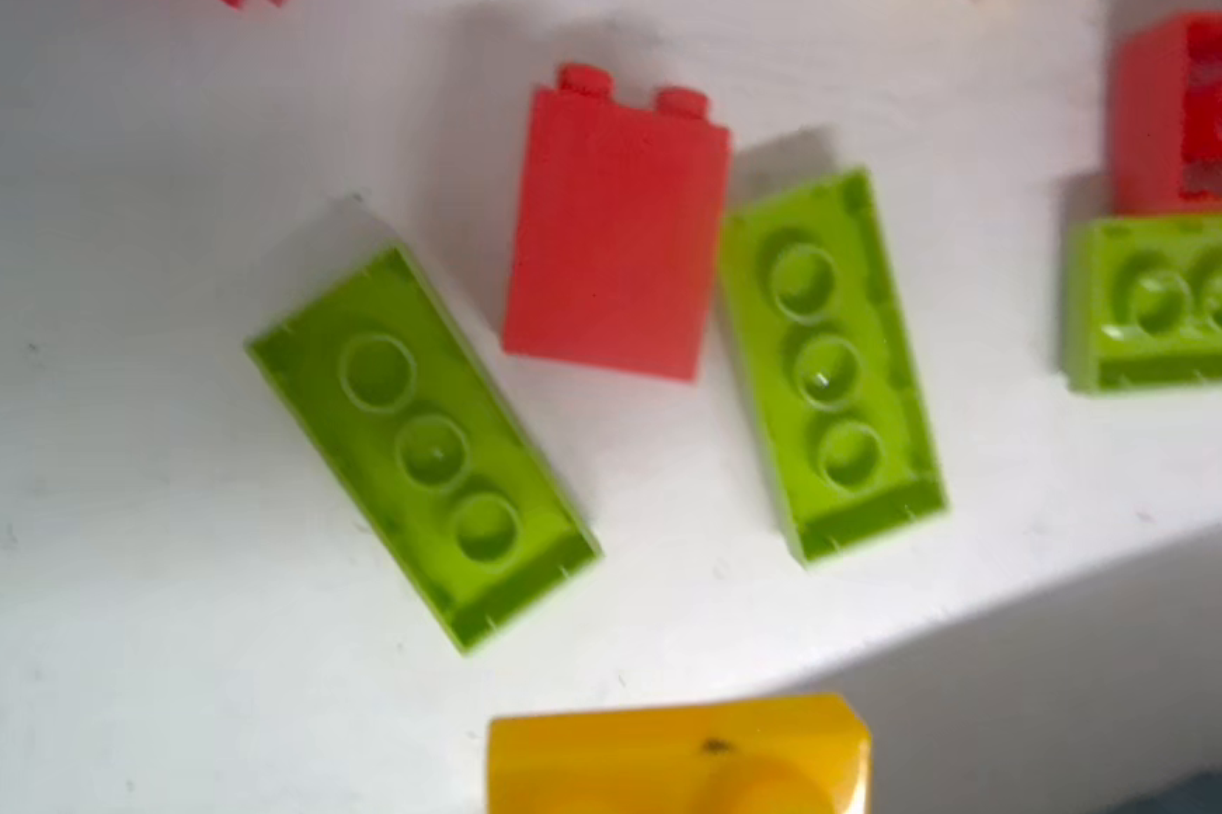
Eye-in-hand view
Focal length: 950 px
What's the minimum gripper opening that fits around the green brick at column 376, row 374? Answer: Approximately 1.2 inches.
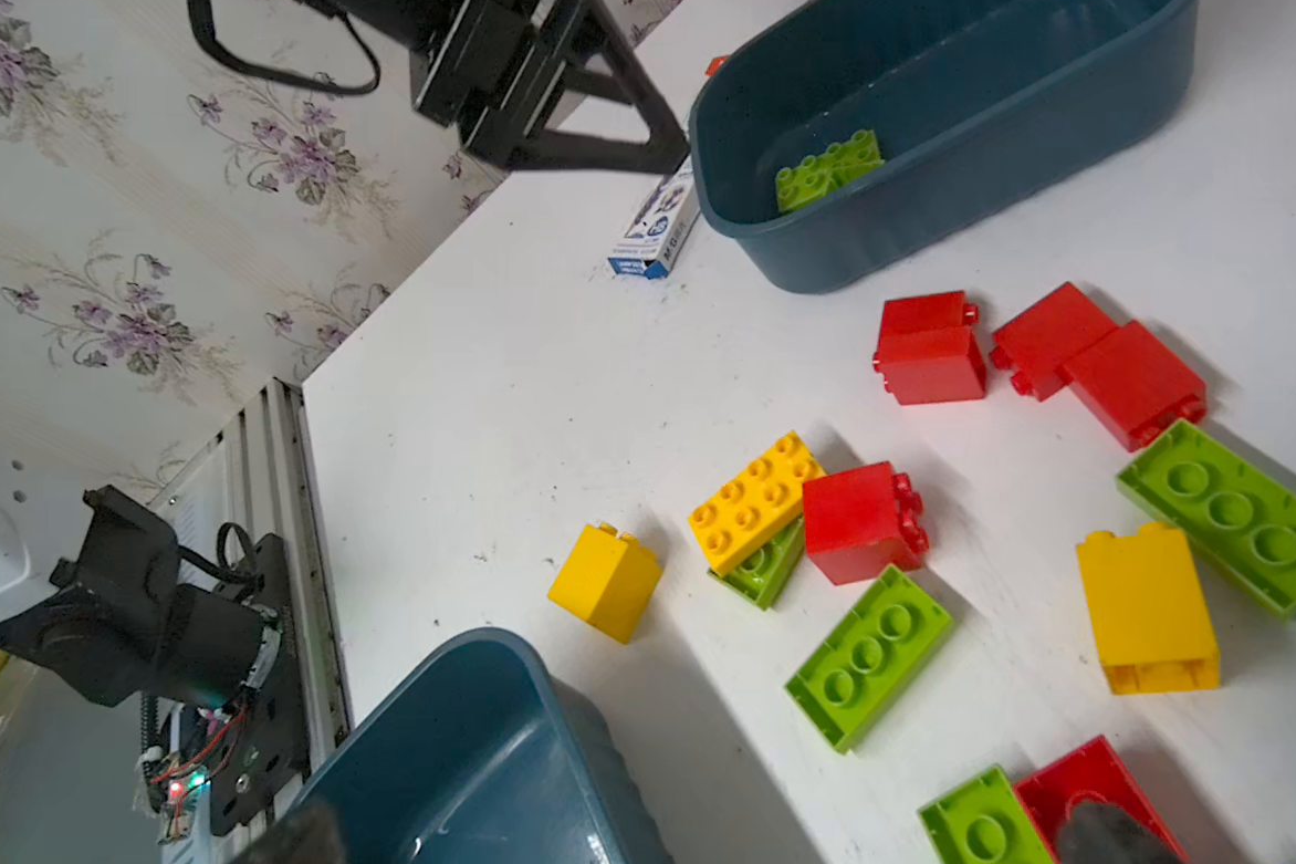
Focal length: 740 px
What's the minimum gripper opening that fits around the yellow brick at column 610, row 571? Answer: Approximately 1.7 inches.
